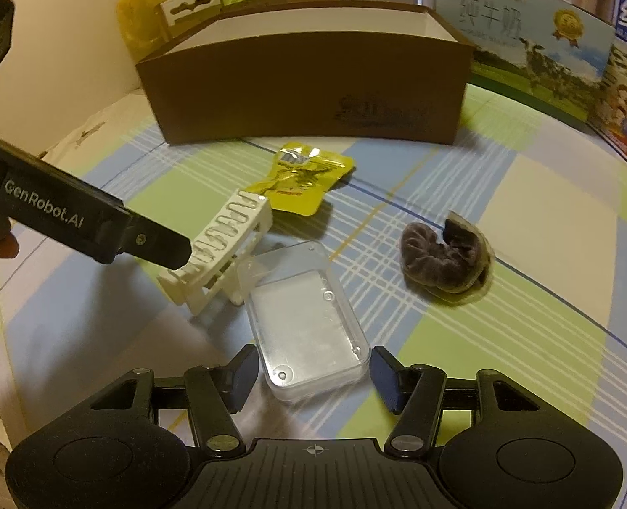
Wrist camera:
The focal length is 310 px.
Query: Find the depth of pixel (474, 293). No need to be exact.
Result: 20 cm.
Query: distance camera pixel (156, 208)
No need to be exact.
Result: Its depth is about 28 cm.
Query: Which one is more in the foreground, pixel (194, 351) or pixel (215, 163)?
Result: Pixel (194, 351), by the look of it.
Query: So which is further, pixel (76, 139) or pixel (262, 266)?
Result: Pixel (76, 139) is farther.
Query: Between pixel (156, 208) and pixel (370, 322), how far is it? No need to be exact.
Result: Looks like 23 cm.
